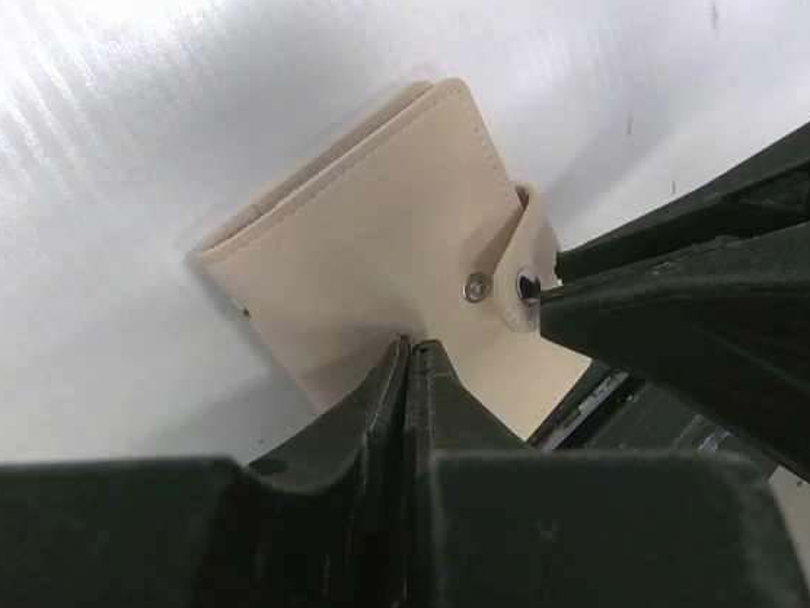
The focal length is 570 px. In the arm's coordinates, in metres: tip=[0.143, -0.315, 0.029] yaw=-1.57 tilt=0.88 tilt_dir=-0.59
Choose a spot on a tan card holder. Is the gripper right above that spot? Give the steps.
Tan card holder: at (404, 234)
Where the gripper would land: (385, 338)
Error right in the image ≈ -0.001 m
Error up in the image ≈ 0.031 m
Image right, in the arm's axes = (cos(yaw), sin(yaw)) = (cos(-1.57), sin(-1.57)) = (0.001, -1.000)
Image up, in the arm's axes = (-sin(yaw), cos(yaw)) = (1.000, 0.001)
Move = error right * image right + error up * image up = -0.001 * (0.001, -1.000) + 0.031 * (1.000, 0.001) = (0.031, 0.001) m
New position = tip + move = (0.143, -0.315) + (0.031, 0.001) = (0.174, -0.314) m
Distance to move = sqrt(0.031^2 + 0.001^2) = 0.031 m
Lined up (within 0.02 m)? 0.031 >= 0.02, so no
